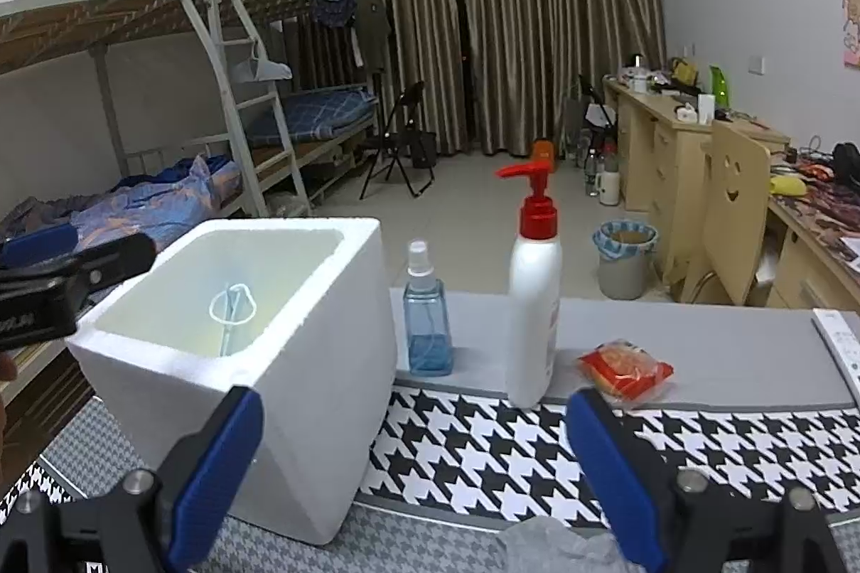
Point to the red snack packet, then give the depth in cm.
(626, 367), 33.7 cm
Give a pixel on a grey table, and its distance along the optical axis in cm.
(733, 345), 36.2 cm
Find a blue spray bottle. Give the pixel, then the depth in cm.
(428, 320), 37.3 cm
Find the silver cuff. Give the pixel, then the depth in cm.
I don't see any silver cuff in this image.
